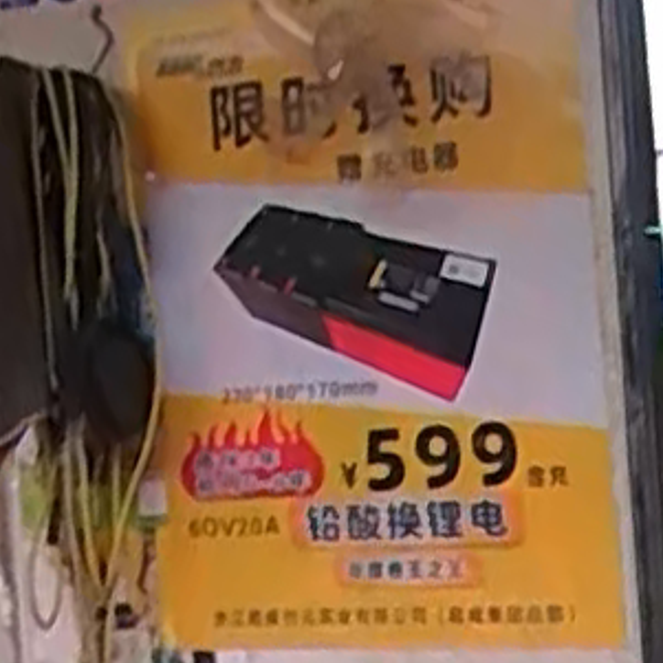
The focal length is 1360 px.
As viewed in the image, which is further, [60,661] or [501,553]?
[60,661]

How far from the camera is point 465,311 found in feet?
5.276

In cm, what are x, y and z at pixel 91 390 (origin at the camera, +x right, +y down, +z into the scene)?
(-28.3, 7.0, 166.0)

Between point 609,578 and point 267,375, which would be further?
point 267,375

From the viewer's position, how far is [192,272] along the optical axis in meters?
1.738

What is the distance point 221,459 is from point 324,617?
0.772ft

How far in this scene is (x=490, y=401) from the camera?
63.20 inches

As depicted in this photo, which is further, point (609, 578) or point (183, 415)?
point (183, 415)

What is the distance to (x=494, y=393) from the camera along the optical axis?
1.605 metres

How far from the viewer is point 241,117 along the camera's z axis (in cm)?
169.9

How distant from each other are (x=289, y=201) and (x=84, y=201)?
24.6 centimetres

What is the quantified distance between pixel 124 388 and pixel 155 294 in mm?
129

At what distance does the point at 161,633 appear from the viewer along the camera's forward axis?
1760 mm

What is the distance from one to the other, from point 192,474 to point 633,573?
0.568m

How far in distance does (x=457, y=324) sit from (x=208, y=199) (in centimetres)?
36.1

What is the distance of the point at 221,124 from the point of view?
1.716 metres

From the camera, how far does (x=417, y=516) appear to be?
164.6 centimetres

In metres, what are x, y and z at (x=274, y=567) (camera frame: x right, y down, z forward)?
(-0.070, 0.293, 1.720)

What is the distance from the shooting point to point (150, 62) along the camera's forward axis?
1731 millimetres

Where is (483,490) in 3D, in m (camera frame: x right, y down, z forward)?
(0.180, 0.188, 1.608)

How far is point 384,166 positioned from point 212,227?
0.248 meters
